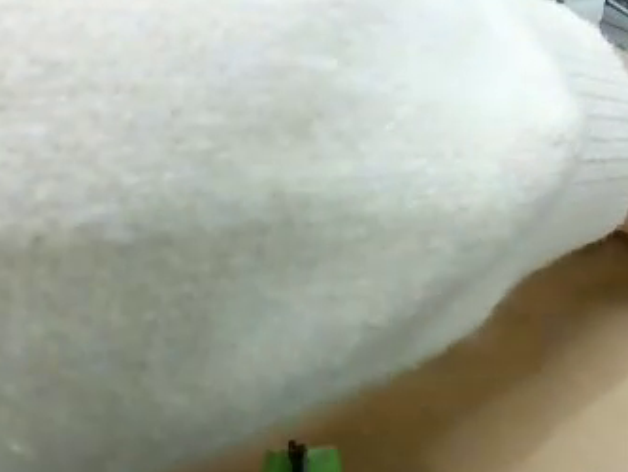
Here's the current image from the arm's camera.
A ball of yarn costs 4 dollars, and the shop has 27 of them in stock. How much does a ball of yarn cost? A ball of yarn costs 4 dollars.
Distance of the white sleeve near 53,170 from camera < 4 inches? Yes
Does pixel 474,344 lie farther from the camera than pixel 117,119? Yes
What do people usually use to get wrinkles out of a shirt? an iron
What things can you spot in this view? white fuzzy sleeve, brown surface, green piece with a dark tip
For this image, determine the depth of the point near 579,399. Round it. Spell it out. Seven inches
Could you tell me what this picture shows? A fuzzy white sleeve with a ribbed cuff fills most of the view above a brown surface, with a bit of green at the bottom edge.
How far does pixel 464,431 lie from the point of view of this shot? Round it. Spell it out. Seven inches
